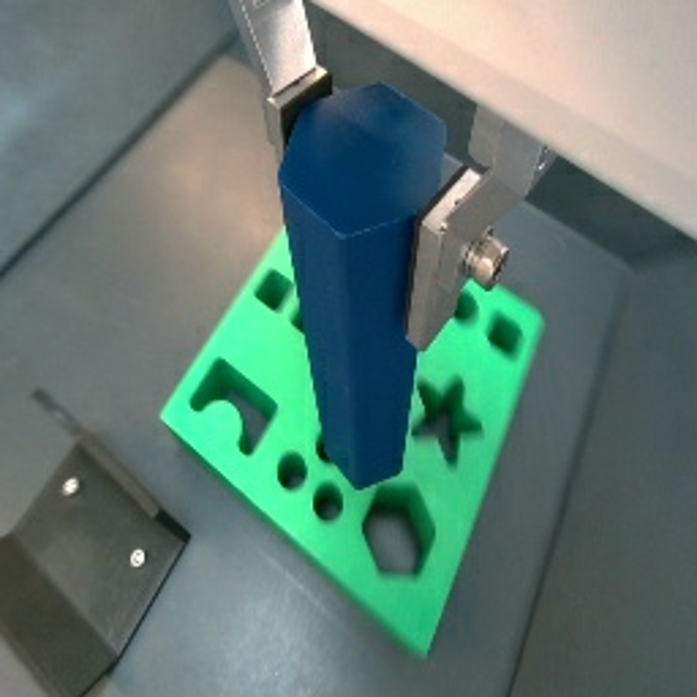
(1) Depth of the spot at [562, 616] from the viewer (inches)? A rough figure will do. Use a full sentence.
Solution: The camera is separated from the spot at [562, 616] by 12 inches.
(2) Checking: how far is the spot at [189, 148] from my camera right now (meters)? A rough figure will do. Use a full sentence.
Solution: The estimated depth of the spot at [189, 148] from the camera is 0.49 meters.
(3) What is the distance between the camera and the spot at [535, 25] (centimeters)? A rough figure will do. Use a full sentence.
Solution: The spot at [535, 25] is at a depth of 6 centimeters.
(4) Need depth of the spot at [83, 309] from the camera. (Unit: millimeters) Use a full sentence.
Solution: From the viewpoint of this photo, the spot at [83, 309] is 407 millimeters away.
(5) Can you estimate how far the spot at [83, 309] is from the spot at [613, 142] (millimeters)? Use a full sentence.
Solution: The Euclidean distance from the spot at [613, 142] to the spot at [83, 309] measures 449 millimeters.
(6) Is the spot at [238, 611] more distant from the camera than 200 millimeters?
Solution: Yes.
